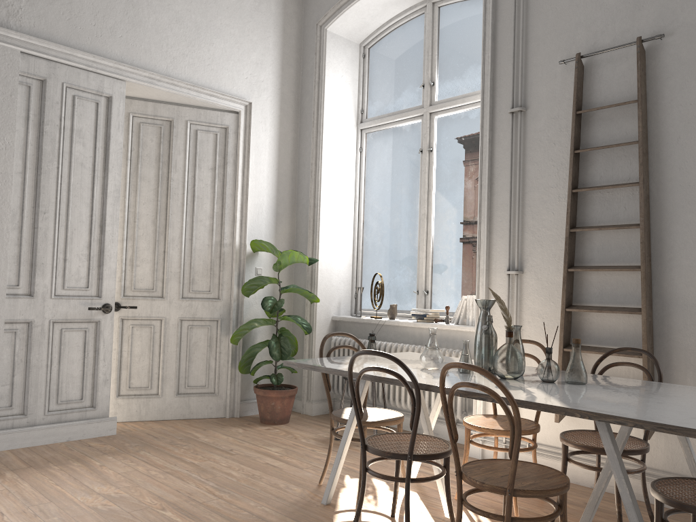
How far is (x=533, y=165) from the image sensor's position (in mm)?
4213

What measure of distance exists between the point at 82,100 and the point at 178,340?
2.13 meters

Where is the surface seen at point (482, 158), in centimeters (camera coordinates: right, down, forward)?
(101, -81, 451)

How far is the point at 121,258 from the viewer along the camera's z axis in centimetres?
520

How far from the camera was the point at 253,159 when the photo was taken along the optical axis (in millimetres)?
5706

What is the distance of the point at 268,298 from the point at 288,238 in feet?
3.02

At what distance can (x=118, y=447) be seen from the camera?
4358 mm

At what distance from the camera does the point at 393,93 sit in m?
5.89

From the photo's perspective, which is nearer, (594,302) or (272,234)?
(594,302)

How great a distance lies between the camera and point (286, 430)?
199 inches

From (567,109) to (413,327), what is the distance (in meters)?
2.18

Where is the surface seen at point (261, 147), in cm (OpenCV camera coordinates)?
(-83, -114, 577)

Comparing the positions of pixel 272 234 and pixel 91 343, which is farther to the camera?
pixel 272 234

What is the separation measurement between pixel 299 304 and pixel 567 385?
350cm

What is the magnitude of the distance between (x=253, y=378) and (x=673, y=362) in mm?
3573

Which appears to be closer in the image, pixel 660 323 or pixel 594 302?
pixel 660 323

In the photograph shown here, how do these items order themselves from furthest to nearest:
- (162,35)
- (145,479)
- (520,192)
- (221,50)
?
(221,50), (162,35), (520,192), (145,479)

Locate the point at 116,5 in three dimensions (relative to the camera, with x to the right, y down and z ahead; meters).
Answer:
(-1.84, -2.08, 4.79)

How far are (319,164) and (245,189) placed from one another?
0.76m

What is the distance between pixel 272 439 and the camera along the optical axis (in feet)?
15.6

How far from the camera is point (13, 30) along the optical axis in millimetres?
4223

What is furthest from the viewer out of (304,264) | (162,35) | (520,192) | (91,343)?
(304,264)

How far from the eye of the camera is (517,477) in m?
2.45
